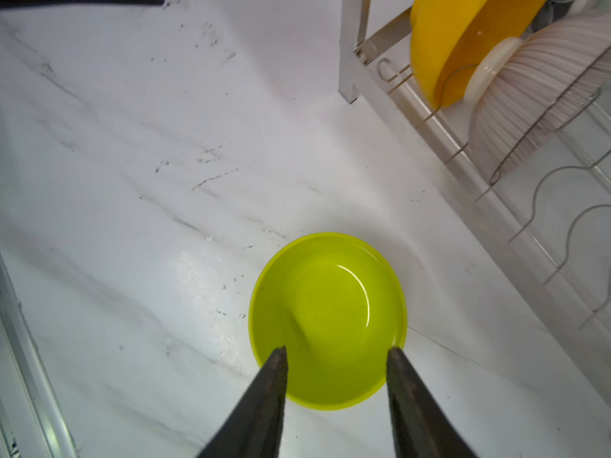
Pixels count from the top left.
<question>Tell me if the ribbed bowl near <550, 78> is on the left or right side of the fingertips as seen in the image.</question>
<answer>right</answer>
<question>The lime green bowl near <326, 307> is fixed. To meet it, should the ribbed bowl near <550, 78> go farther from the camera or closer to the camera? Reply with one of those two words.</question>
<answer>farther</answer>
<question>To end up at the lime green bowl near <326, 307>, should the ribbed bowl near <550, 78> be nudged left or right?</question>
<answer>left</answer>
<question>quick one: in the image, would the lime green bowl near <326, 307> go down or up to get to the ribbed bowl near <550, 78>?</question>
<answer>up</answer>
